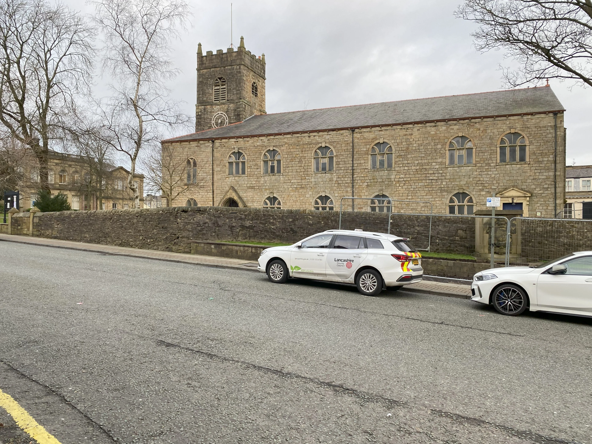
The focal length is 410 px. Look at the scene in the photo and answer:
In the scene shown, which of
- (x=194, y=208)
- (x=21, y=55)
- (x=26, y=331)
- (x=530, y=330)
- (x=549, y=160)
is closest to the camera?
(x=26, y=331)

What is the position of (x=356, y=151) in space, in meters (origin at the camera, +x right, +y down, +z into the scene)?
(4.38, -5.10, 29.65)

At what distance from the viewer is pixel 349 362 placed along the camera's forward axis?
16.3ft

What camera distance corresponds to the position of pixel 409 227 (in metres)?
16.2

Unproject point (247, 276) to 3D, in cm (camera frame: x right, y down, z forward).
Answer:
(-143, 162, 1225)

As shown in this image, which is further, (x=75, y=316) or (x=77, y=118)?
(x=77, y=118)

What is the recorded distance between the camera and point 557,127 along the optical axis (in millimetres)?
24609

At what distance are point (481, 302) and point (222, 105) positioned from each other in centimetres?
3680

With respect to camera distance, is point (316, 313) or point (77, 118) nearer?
point (316, 313)

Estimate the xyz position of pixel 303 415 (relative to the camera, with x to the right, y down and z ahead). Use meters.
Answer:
(0.07, 1.68, 3.56)

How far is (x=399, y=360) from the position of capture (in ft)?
16.7

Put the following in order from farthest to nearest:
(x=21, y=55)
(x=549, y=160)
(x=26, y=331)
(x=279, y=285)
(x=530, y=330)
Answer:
(x=21, y=55) > (x=549, y=160) > (x=279, y=285) > (x=530, y=330) > (x=26, y=331)

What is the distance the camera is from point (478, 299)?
8.88 metres

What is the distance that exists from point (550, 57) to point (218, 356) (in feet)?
60.5

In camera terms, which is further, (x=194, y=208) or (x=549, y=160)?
(x=549, y=160)

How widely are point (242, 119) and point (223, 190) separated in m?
9.82

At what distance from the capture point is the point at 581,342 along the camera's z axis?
6.41 m

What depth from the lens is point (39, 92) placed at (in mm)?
30284

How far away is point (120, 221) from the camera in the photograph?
21.0 m

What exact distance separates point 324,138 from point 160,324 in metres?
25.9

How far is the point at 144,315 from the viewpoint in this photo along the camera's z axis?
6.79m

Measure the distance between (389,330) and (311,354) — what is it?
1.92 m

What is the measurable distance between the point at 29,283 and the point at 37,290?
3.47 ft
